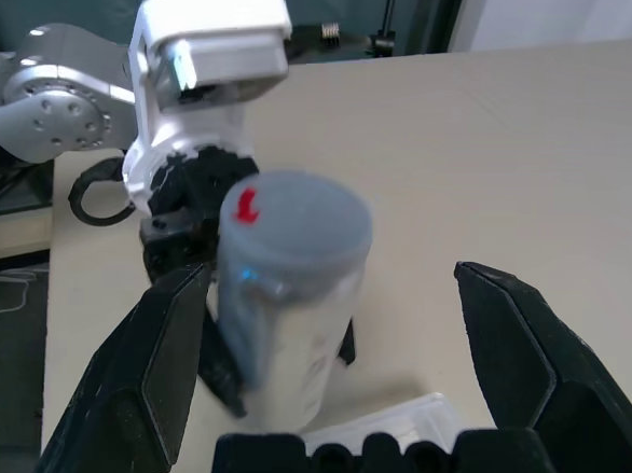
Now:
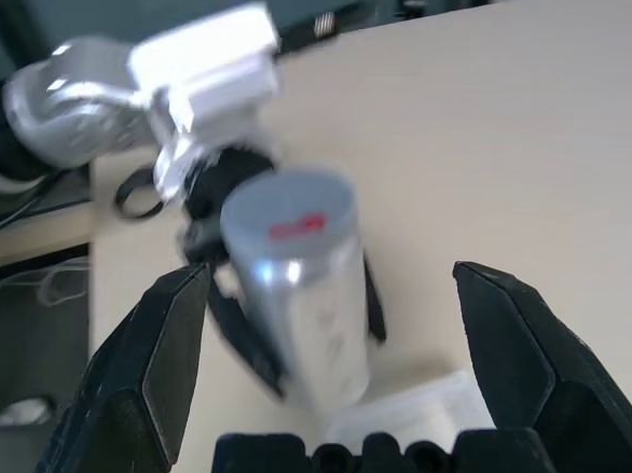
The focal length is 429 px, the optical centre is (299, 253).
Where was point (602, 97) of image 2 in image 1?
[552, 145]
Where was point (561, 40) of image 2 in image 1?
[515, 91]
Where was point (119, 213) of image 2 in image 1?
[80, 220]
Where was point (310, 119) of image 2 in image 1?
[282, 141]
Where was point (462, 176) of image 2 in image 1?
[428, 206]
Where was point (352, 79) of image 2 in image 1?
[324, 107]
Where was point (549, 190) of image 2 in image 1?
[508, 225]
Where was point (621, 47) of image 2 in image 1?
[566, 103]
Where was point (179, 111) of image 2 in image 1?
moved
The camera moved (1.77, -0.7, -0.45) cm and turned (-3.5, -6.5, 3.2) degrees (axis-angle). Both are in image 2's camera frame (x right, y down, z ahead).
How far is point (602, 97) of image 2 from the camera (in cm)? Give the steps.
In image 1: (552, 145)
Lens distortion: small
Corrected for the turn = (552, 145) rotated by (3.5, 6.5, -3.2) degrees = (620, 90)
Parallax in x = 620 - 602 = 18 px
Pixels from centre = 620 - 299 = 321 px
Depth = (focal length · move right - pixels from centre · move ahead) / parallax = (429 · 1.77 - 321 · (-0.45)) / 18 = (759.33 - (-144.45)) / 18 = 903.78 / 18 = 50.2 cm
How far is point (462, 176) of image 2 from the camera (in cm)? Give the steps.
In image 1: (428, 206)
Lens distortion: small
Corrected for the turn = (428, 206) rotated by (3.5, 6.5, -3.2) degrees = (481, 168)
Parallax in x = 481 - 462 = 19 px
Pixels from centre = 481 - 299 = 182 px
Depth = (focal length · move right - pixels from centre · move ahead) / parallax = (429 · 1.77 - 182 · (-0.45)) / 19 = (759.33 - (-81.9)) / 19 = 841.23 / 19 = 44.3 cm
